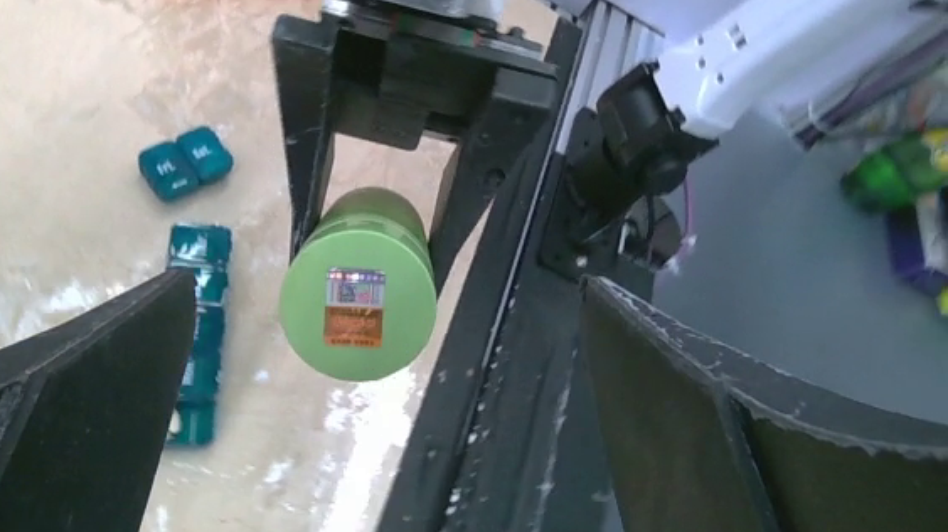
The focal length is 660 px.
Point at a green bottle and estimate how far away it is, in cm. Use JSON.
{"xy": [905, 170], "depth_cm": 71.8}
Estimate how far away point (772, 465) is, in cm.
6.7
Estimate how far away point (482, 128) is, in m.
0.234
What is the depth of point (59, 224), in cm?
43.4
